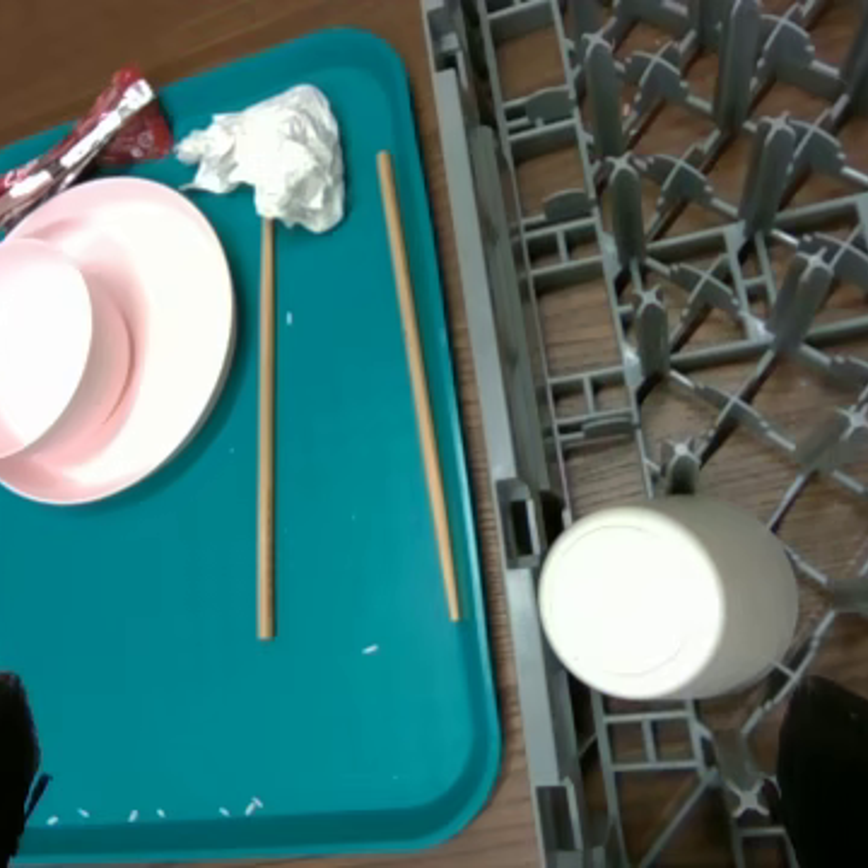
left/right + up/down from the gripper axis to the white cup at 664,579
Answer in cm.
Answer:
7.5 cm right; 6.3 cm down
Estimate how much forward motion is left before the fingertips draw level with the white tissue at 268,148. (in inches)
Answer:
About 13.6 in
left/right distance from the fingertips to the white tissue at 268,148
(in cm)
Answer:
7.0 cm left
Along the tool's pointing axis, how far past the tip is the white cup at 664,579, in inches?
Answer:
About 4.7 in
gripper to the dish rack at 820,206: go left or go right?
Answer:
Right
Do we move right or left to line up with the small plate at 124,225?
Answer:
Left
